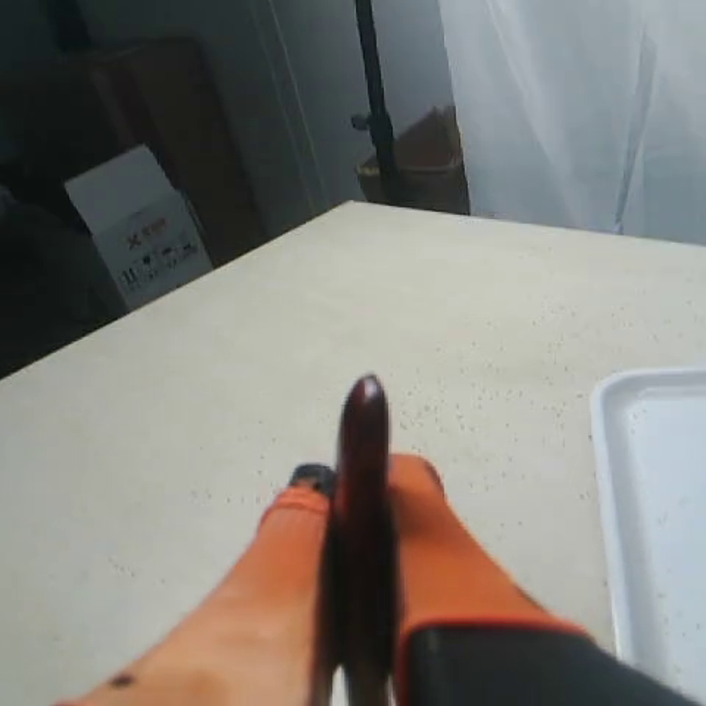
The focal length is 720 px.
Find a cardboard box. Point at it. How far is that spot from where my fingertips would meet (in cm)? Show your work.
Where the fingertips would meet: at (360, 526), depth ≈ 12.0 cm
Cardboard box: at (141, 224), depth ≈ 142.4 cm
Ahead = object depth − fingertip depth = 142.4 − 12.0 = 130.4 cm
Right of the fingertips ≈ -41.2 cm
Down from the fingertips ≈ -22.7 cm
Total distance = √(ahead² + right² + down²) = √(130.4² + (-41.2)² + (-22.7)²) = 138.6 cm
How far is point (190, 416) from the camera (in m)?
0.51
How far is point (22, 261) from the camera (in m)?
1.59
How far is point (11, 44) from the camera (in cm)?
210.5
